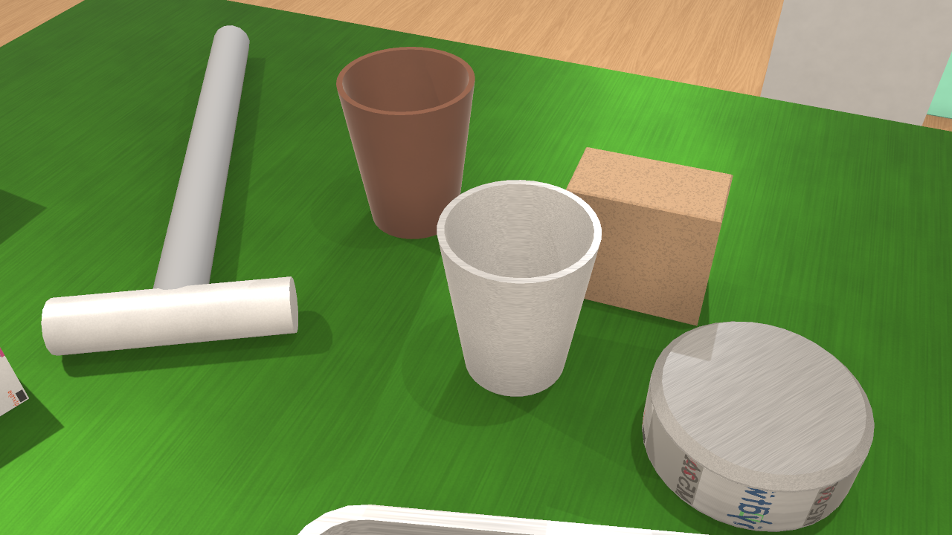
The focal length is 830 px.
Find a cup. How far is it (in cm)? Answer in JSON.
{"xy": [408, 143], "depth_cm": 40.2}
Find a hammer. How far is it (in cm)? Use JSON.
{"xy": [185, 249], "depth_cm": 40.7}
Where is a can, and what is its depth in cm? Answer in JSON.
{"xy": [756, 425], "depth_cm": 31.2}
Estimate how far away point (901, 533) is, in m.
0.317
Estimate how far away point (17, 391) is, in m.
0.363
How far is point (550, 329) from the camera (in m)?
0.336
